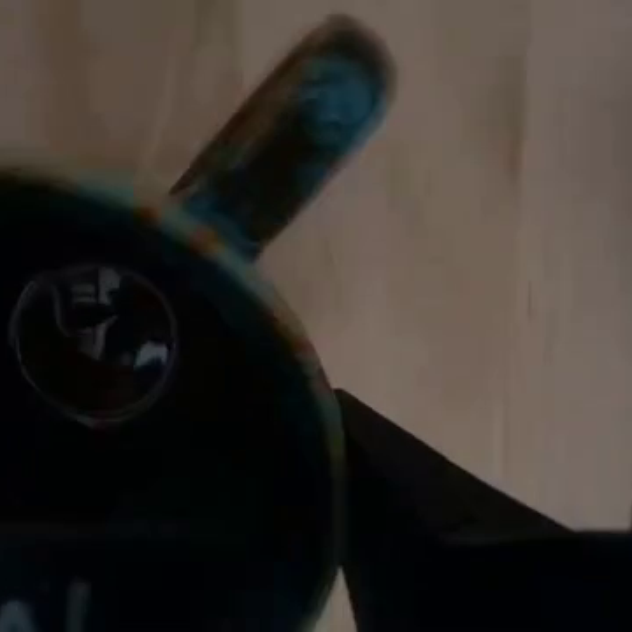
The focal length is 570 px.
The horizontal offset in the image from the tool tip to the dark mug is 61 mm left.
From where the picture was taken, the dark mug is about 147 mm away.
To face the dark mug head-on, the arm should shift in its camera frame down.
